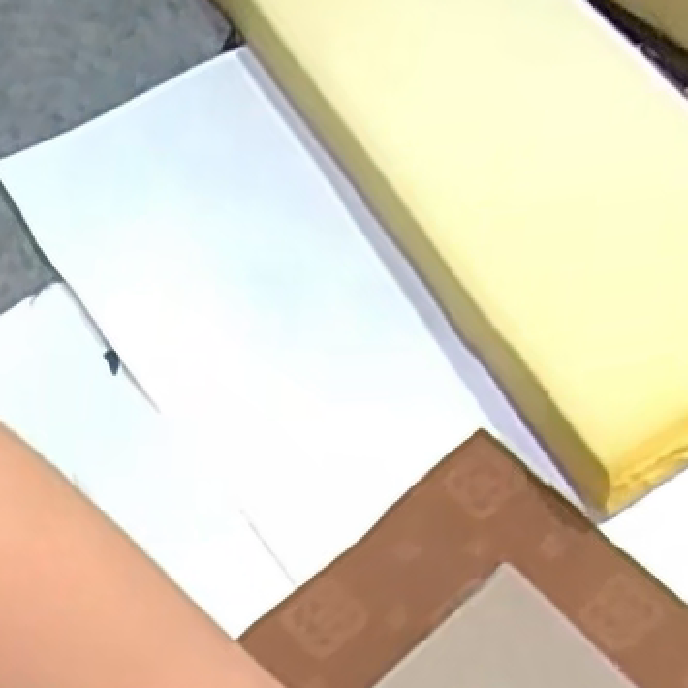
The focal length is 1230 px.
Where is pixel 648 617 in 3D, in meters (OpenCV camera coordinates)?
(0.149, 0.134, 0.604)

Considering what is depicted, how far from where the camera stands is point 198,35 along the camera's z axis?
776 mm

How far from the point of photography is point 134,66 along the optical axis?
0.755 meters

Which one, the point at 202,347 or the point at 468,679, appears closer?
the point at 468,679

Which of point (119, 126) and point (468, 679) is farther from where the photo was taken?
point (119, 126)

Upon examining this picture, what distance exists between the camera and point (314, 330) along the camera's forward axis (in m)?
0.710

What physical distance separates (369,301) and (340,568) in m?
0.164

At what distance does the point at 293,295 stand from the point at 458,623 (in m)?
0.237

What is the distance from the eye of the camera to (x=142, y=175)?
716 millimetres

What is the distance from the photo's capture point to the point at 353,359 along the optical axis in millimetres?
705

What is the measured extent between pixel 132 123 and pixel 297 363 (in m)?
0.170

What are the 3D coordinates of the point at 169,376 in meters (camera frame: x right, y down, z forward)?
(-0.102, 0.019, 0.716)

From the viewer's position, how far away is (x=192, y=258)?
0.717 metres

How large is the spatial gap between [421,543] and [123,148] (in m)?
0.287

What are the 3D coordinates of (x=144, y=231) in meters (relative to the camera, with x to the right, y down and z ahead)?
(-0.116, -0.065, 0.716)

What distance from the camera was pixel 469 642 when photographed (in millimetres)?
544

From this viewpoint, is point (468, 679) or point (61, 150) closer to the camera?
point (468, 679)

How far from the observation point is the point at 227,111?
72.6 centimetres

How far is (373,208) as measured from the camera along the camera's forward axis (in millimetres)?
702

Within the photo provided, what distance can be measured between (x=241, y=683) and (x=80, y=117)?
0.466 meters
